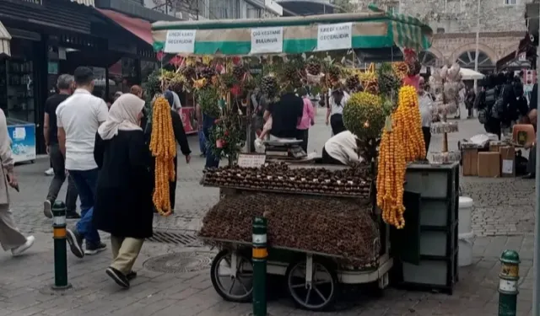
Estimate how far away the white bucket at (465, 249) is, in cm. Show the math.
Edges: (466, 232), (466, 266)
Physical size ~ 34.1 cm
Size in pixels = 266 - 232 = 34 px
Focal length ~ 660 px
Depth = focal length * physical size / size in pixels = 660 * 34.1 / 34 = 661.9 cm
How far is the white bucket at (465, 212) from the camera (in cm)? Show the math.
Edges: (465, 196), (465, 233)
Physical size ~ 37.3 cm
Size in pixels = 233 - 196 = 37 px
Depth = focal length * physical size / size in pixels = 660 * 37.3 / 37 = 665.4 cm
